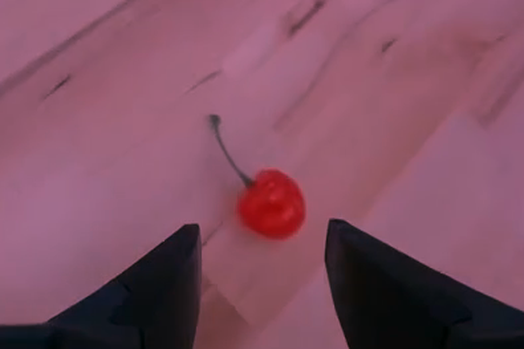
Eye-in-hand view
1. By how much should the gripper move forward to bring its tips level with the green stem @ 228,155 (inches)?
~2.6 in
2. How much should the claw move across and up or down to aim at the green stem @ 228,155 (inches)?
left by 0.3 in and up by 0.0 in
